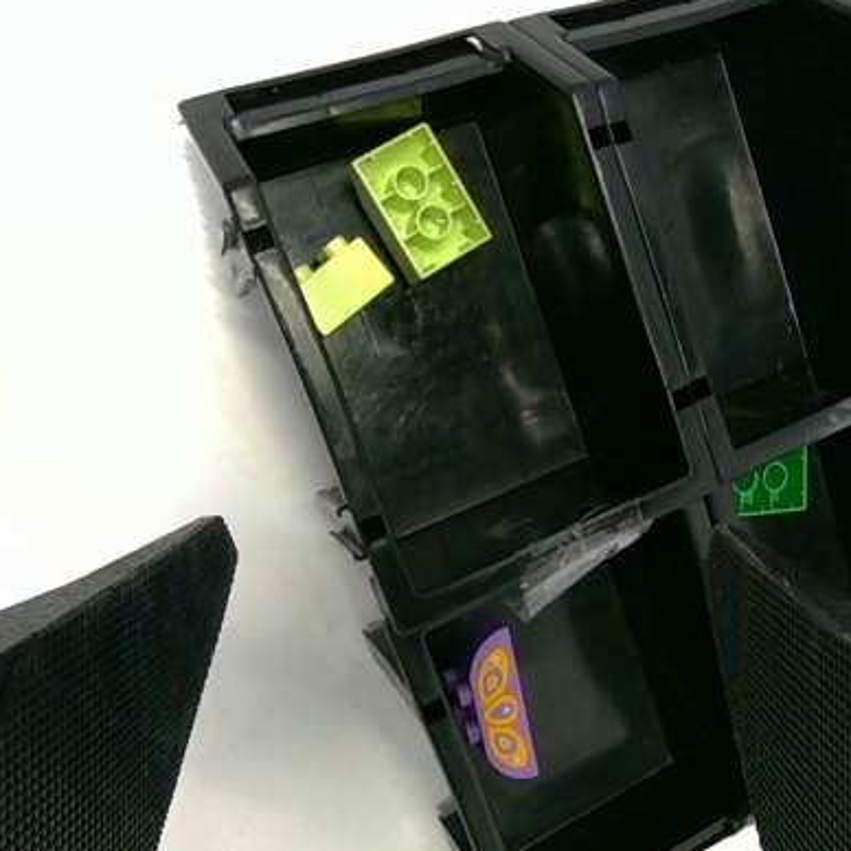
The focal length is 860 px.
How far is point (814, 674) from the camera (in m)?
0.10
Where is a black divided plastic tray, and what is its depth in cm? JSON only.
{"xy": [505, 404], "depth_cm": 34.8}
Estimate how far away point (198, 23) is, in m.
0.30
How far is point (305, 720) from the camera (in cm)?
33.6
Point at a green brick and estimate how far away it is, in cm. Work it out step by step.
Pixel: (426, 218)
Edges: (384, 145), (452, 262)
Apparent span = √((452 - 384)² + (262 - 145)²) = 135 px
True span ≈ 4.8 cm
Distance = focal length · true span / apparent span = 860 · 4.8 / 135 = 30.6 cm
